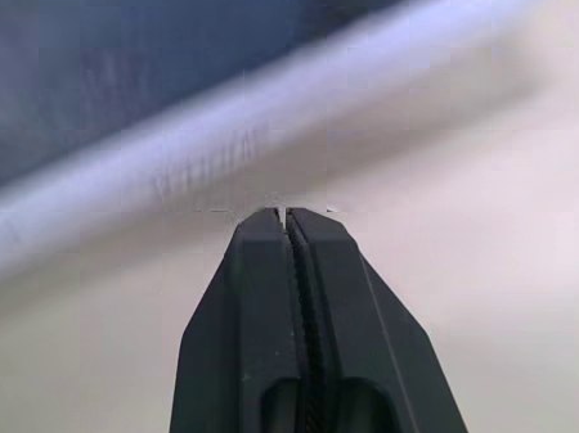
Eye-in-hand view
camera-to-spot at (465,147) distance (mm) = 141
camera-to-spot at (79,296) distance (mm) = 116
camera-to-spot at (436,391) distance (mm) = 65
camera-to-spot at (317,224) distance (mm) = 86
